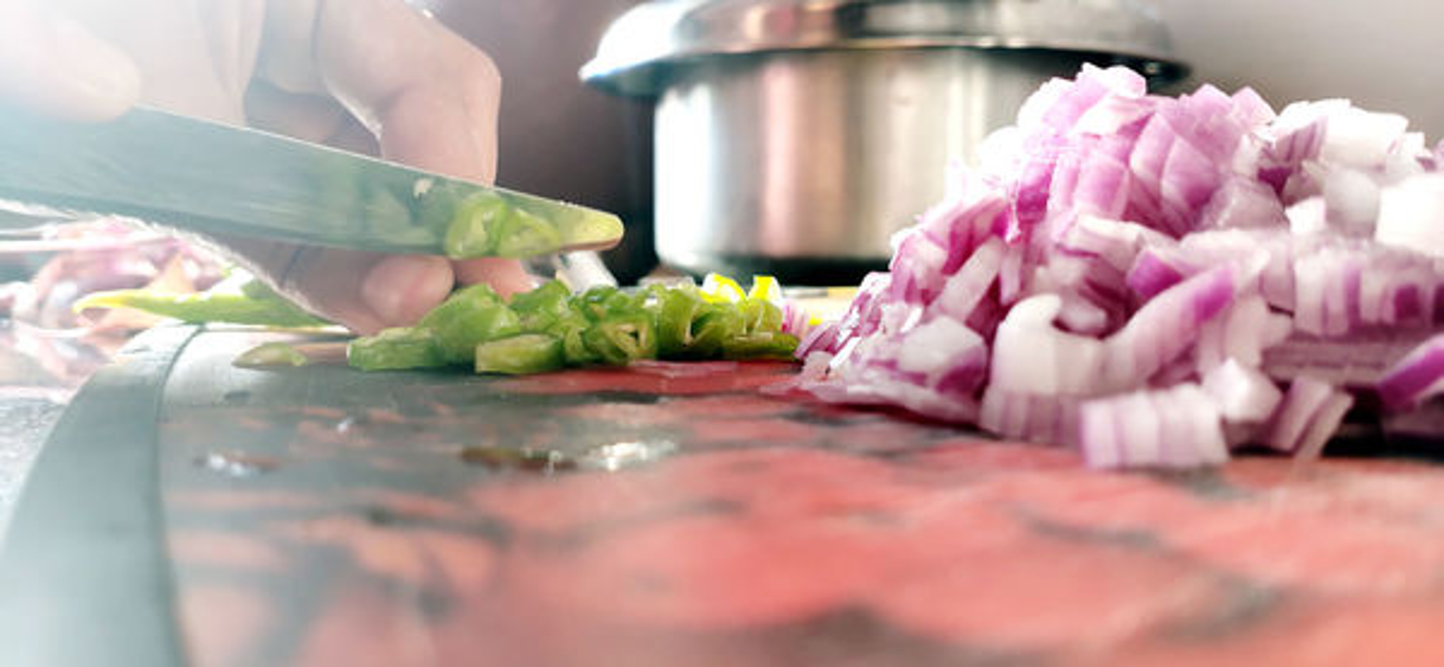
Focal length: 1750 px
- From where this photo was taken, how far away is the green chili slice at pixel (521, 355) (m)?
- 0.283 m
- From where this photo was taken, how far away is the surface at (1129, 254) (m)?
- 0.241 m
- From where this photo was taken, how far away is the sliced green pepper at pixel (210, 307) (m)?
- 0.346 m
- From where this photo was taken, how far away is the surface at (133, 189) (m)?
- 0.279 m
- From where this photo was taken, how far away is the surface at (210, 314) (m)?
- 0.347 m
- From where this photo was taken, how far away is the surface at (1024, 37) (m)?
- 0.435 m
